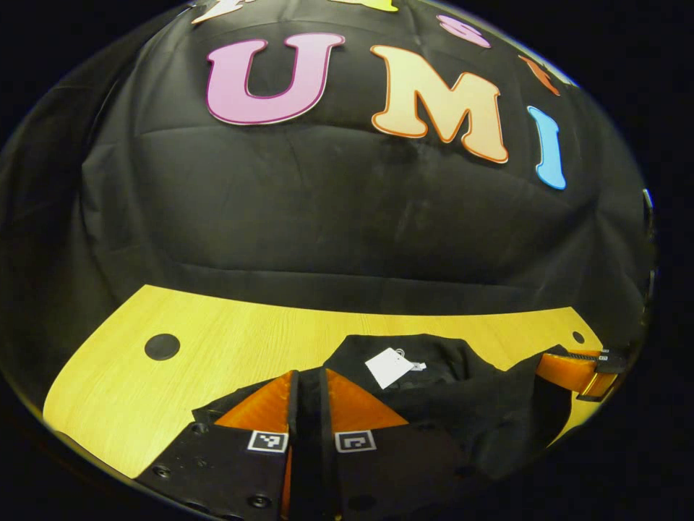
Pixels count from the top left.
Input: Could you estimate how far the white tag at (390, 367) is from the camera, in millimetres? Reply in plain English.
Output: Along the camera's viewing axis, the white tag at (390, 367) is 239 mm out.
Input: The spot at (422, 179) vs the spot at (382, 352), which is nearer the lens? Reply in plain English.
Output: Of the spot at (382, 352) and the spot at (422, 179), the one nearer the lens is the spot at (382, 352).
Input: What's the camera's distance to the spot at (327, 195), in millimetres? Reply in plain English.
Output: The depth of the spot at (327, 195) is 408 mm.
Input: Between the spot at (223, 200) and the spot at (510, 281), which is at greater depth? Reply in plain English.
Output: Of the spot at (223, 200) and the spot at (510, 281), the camera is farther from the spot at (510, 281).
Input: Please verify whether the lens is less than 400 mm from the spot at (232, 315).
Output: Yes.
